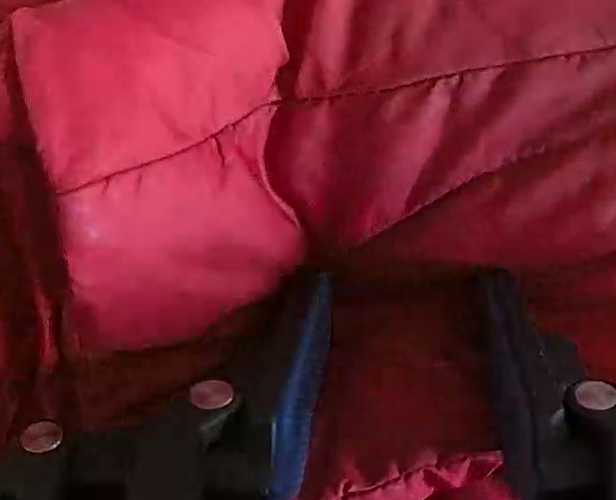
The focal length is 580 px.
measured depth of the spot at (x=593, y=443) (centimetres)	7.1
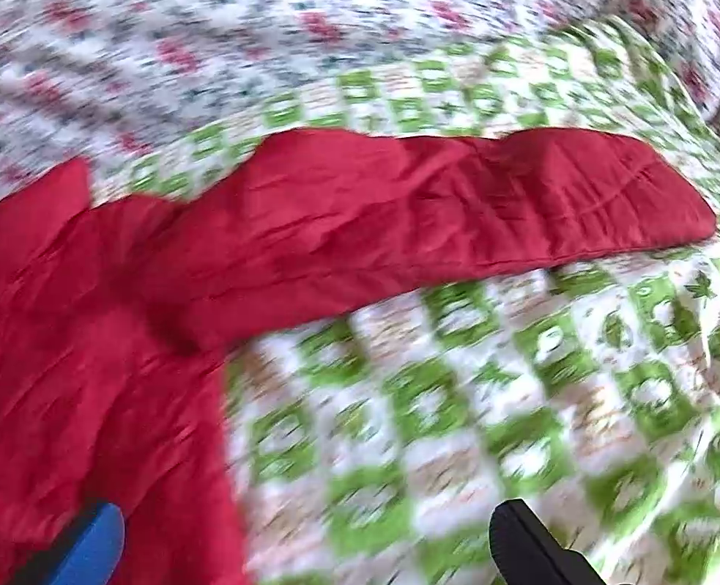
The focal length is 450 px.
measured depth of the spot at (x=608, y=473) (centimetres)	17.4
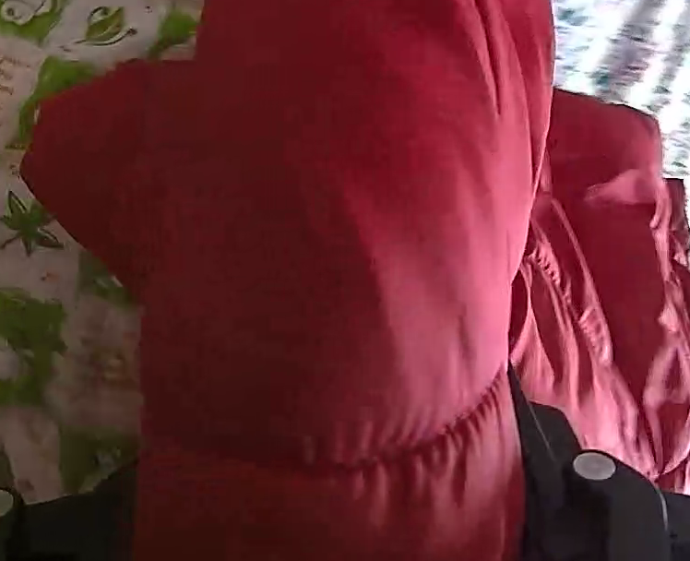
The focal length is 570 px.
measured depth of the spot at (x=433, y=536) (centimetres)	7.5
